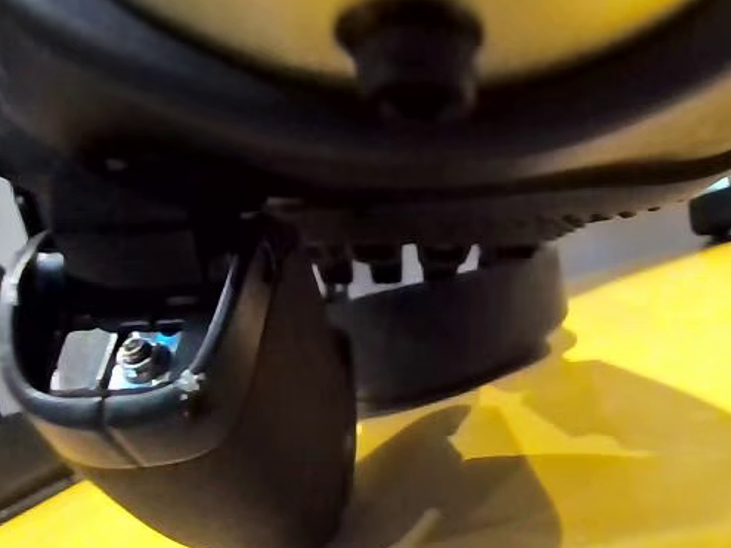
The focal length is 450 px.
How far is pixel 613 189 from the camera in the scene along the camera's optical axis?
66 mm

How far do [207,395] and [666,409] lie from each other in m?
0.092

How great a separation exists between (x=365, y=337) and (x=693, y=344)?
9.1 centimetres

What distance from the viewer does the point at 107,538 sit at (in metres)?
0.145

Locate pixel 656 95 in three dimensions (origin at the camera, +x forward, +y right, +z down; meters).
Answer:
(0.052, 0.033, -0.020)

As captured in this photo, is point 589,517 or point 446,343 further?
point 446,343

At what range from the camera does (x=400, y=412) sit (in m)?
0.139

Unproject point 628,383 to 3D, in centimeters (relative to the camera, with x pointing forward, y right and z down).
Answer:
(11.1, 6.7, 2.8)

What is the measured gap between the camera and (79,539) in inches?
5.98

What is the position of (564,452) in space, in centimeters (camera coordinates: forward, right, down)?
(8.8, 4.1, 3.6)

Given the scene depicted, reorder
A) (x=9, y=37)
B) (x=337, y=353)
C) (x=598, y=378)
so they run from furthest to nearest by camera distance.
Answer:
1. (x=598, y=378)
2. (x=337, y=353)
3. (x=9, y=37)

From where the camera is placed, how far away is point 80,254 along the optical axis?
0.060 m

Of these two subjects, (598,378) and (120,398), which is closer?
(120,398)

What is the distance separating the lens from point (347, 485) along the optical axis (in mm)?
86

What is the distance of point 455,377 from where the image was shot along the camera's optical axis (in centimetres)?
12.6

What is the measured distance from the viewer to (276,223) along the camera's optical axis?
64mm

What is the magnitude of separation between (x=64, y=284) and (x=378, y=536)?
68 millimetres

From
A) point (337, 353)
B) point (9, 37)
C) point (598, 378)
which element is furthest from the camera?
point (598, 378)

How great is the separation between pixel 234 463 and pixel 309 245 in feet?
0.113

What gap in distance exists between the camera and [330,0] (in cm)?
4.5

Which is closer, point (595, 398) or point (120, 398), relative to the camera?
point (120, 398)

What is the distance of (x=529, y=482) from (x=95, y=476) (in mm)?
73

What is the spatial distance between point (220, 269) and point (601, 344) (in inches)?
5.26
